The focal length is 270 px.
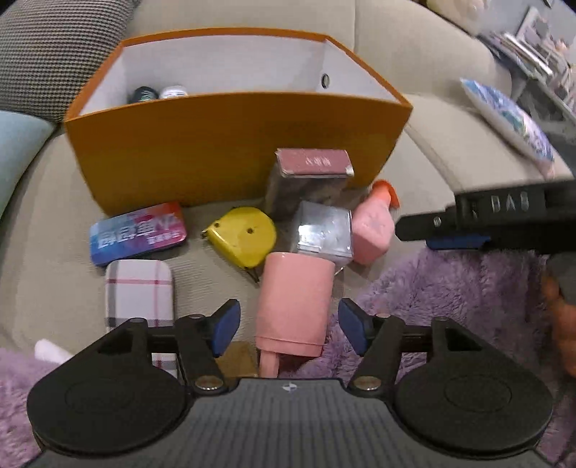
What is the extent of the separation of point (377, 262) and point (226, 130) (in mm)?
176

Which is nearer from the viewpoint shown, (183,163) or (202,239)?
(183,163)

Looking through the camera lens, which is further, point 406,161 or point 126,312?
point 406,161

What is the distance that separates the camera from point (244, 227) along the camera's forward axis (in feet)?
0.710

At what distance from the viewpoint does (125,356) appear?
6.1 cm

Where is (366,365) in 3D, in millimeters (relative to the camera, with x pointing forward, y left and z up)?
(67, -22, -36)

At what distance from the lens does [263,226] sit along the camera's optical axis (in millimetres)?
220

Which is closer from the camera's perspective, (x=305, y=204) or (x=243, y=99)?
(x=243, y=99)

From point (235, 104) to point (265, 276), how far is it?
0.381 feet

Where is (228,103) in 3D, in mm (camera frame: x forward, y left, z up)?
(149, 37, 85)

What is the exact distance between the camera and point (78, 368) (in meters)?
0.051

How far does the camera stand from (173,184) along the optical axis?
0.649 feet

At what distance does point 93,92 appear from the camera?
157mm

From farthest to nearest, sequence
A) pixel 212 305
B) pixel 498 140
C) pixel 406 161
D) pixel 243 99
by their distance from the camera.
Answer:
pixel 498 140 → pixel 406 161 → pixel 212 305 → pixel 243 99

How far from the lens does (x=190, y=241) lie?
219mm

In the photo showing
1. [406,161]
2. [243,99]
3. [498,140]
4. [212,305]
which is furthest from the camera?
[498,140]

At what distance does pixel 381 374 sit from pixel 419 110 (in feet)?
1.903

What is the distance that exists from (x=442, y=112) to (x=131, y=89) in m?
0.633

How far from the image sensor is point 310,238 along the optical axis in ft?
0.643

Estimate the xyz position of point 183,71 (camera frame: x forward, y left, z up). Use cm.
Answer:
(27.7, 13.6, 21.8)

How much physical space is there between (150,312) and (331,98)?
7.75 inches

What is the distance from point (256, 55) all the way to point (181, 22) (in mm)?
208

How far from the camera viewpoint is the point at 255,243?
0.211m
